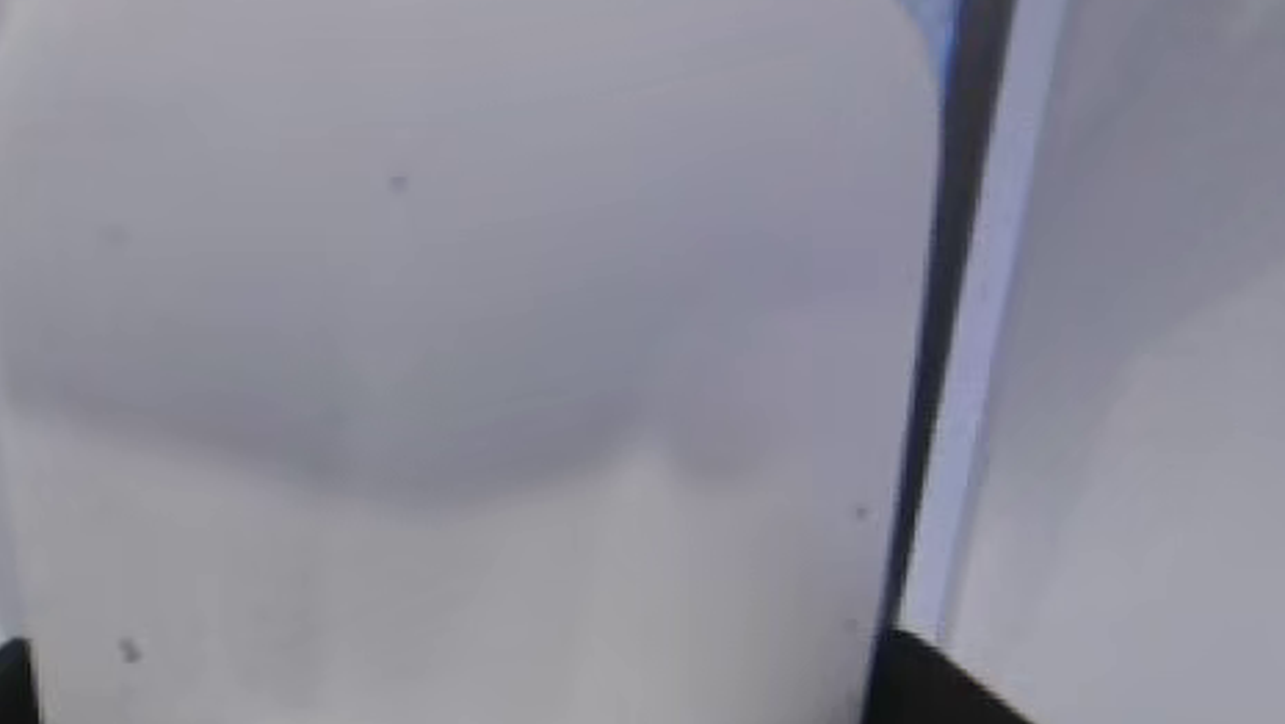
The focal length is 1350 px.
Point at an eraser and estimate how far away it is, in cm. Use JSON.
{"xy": [446, 377], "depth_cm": 9.4}
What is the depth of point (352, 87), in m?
0.09
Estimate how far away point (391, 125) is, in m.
0.09
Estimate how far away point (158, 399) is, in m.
0.09
